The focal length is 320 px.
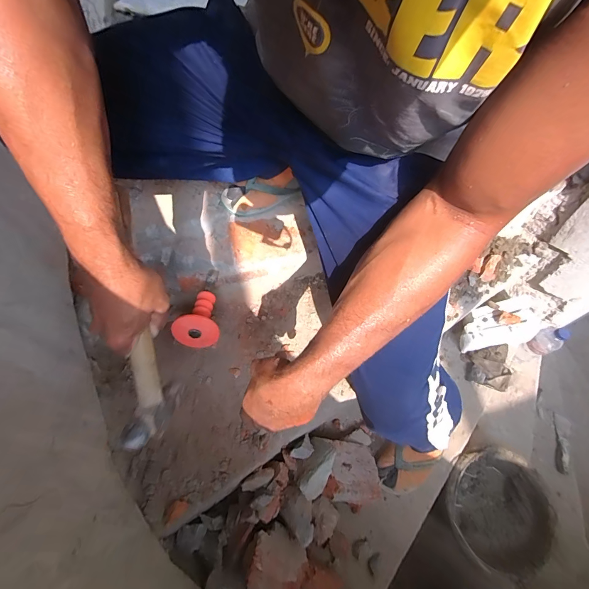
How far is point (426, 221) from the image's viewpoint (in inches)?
11.57

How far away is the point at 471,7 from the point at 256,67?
1.033 ft

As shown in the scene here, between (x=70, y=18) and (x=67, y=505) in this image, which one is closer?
(x=70, y=18)

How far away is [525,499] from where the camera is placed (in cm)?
76.5

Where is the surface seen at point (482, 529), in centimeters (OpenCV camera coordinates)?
(45.7, 56.5, 78.4)

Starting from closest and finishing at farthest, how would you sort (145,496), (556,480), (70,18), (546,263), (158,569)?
(70,18), (158,569), (145,496), (546,263), (556,480)

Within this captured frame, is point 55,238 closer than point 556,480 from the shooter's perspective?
Yes

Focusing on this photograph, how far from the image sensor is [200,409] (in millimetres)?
666

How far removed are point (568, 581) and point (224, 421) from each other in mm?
1125

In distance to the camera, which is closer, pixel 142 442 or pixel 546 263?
pixel 142 442

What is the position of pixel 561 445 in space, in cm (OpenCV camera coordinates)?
(89.5, 49.8, 105.2)

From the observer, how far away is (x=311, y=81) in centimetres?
26.8

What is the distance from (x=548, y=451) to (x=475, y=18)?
1372mm

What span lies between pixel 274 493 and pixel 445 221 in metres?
0.586

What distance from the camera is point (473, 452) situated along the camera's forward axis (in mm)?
758

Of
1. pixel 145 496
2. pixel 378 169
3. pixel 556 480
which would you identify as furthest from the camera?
pixel 556 480

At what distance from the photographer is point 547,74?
0.168 metres

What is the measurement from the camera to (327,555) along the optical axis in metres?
0.687

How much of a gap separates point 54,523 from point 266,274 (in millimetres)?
508

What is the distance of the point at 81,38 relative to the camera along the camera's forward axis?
0.842 feet

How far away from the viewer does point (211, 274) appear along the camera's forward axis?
679 mm

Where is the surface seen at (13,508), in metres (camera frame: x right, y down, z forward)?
(-0.262, 0.199, 0.328)

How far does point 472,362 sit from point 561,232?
1.252ft
